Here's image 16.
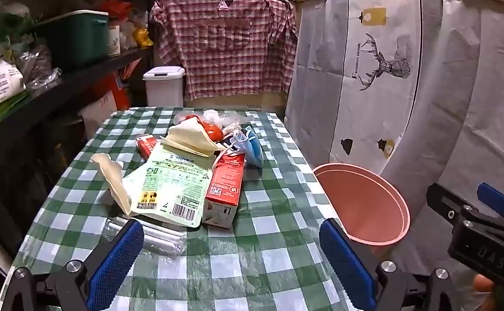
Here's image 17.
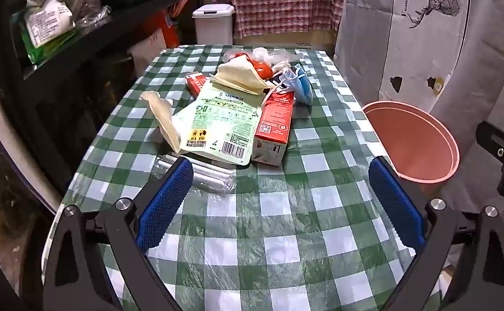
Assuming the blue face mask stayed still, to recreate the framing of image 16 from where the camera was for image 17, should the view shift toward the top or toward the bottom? toward the top
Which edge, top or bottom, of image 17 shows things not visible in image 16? bottom
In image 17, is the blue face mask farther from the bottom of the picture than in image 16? yes
